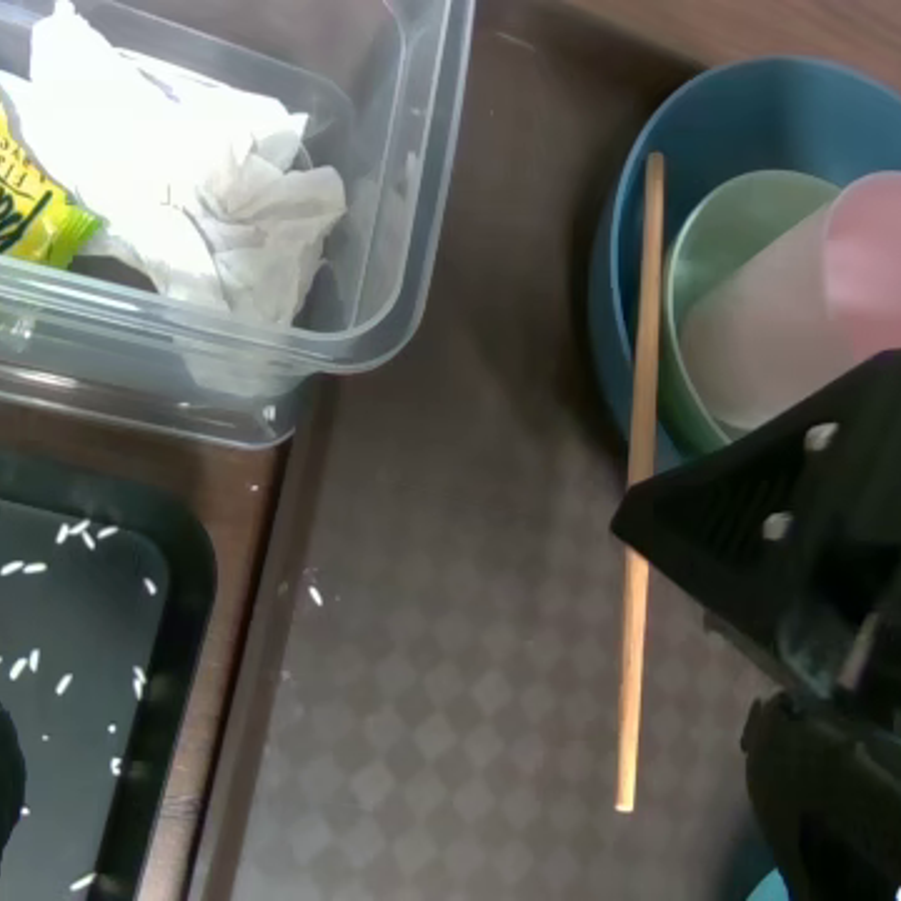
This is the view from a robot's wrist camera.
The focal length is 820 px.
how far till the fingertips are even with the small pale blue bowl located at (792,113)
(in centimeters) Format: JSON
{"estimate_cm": 28.5}
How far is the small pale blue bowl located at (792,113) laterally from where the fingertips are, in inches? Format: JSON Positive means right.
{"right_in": 6.6}
